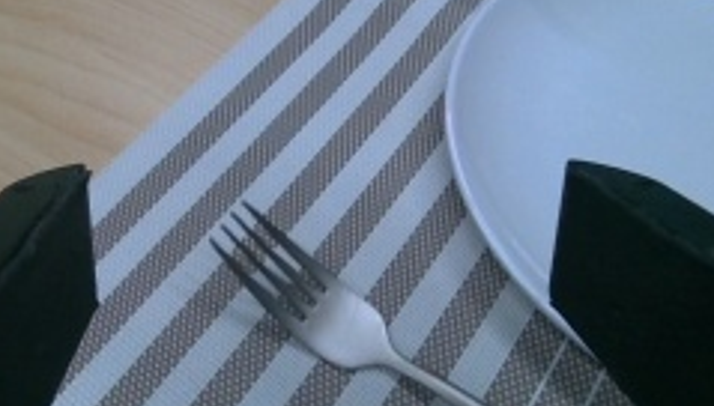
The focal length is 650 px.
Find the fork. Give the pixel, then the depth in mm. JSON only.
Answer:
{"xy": [339, 323], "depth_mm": 210}

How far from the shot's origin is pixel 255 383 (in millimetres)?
202

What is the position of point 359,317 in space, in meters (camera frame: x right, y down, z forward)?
(0.000, 0.036, 0.212)

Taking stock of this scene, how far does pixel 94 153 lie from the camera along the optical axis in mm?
238

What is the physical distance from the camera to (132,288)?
21.3 centimetres

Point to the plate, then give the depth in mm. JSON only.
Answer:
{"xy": [712, 67], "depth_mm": 270}

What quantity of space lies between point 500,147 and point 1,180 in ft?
0.607

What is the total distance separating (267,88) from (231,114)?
0.019 meters

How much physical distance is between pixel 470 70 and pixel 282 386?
13.1 centimetres

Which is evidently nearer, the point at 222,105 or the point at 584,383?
the point at 584,383

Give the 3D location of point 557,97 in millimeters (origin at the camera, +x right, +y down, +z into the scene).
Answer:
(75, -41, 258)

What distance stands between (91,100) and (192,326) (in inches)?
4.19

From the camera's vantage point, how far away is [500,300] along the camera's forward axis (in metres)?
0.221

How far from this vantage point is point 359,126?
0.823 feet

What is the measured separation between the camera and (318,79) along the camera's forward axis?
0.261 metres

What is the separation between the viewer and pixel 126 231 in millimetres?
223

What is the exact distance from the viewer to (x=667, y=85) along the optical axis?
0.265 meters

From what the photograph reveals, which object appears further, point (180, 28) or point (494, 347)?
point (180, 28)

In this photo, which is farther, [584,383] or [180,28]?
[180,28]
